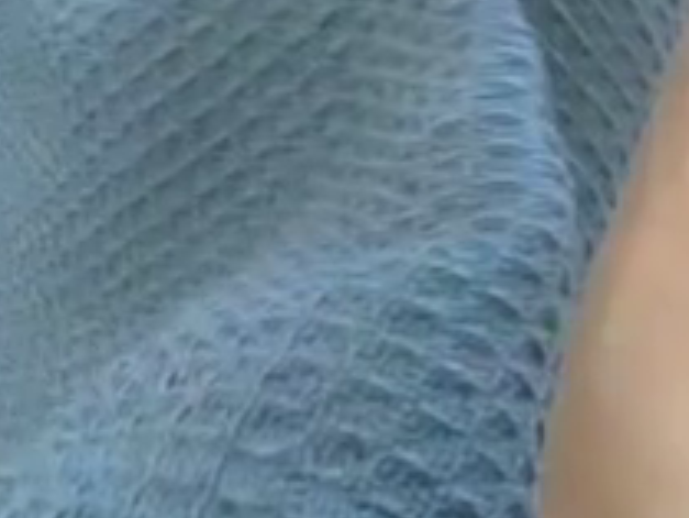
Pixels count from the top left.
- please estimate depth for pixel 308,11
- 5.0in
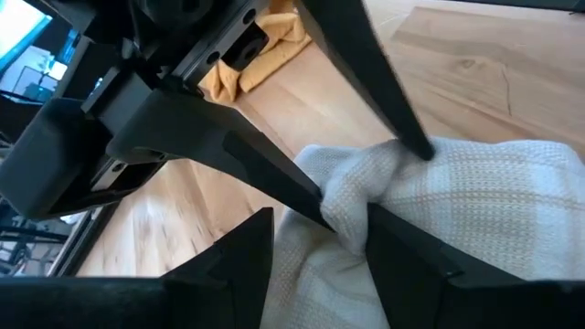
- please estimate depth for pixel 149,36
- 4.1in
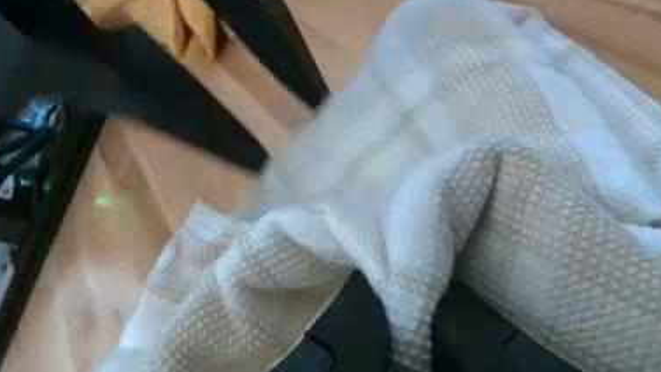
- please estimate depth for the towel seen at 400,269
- 3.6in
